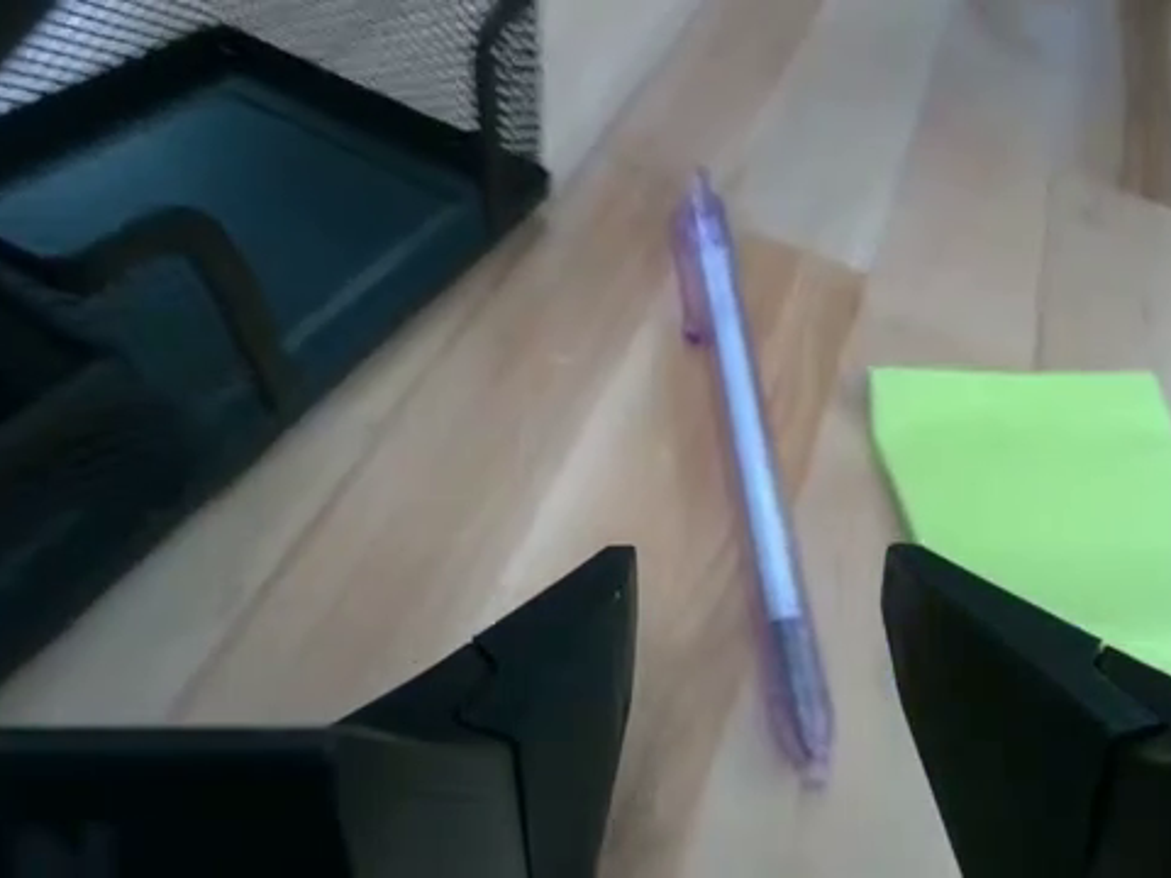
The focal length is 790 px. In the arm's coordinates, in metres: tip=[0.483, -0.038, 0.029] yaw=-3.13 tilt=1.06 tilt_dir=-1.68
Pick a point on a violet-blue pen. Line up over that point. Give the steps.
Violet-blue pen: pixel (703, 242)
Spot straight below the gripper: (722, 674)
Offset right in the image ≈ -0.004 m
Offset up in the image ≈ 0.110 m
Image right, in the arm's axes = (cos(yaw), sin(yaw)) = (cos(-3.13), sin(-3.13)) = (-1.000, -0.012)
Image up, in the arm's axes = (-sin(yaw), cos(yaw)) = (0.012, -1.000)
Move = offset right × image right + offset up × image up = -0.004 × (-1.000, -0.012) + 0.110 × (0.012, -1.000) = (0.005, -0.110) m
New position = tip + move = (0.483, -0.038) + (0.005, -0.110) = (0.488, -0.148) m
Distance to move = √(0.005² + (-0.110)²) = 0.110 m
Lined up to begin with (within 0.02 m)? 0.110 ≥ 0.02, so no
